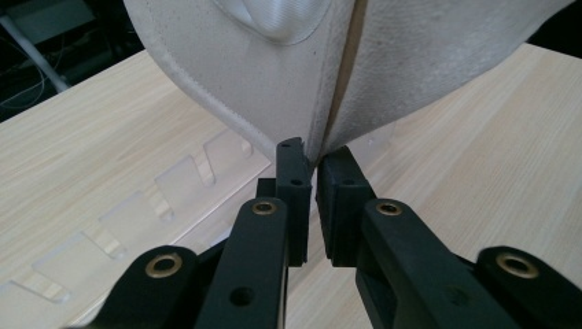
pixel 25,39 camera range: 45 inches
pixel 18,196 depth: 11 inches
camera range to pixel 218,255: 3 inches
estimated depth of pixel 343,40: 3 inches
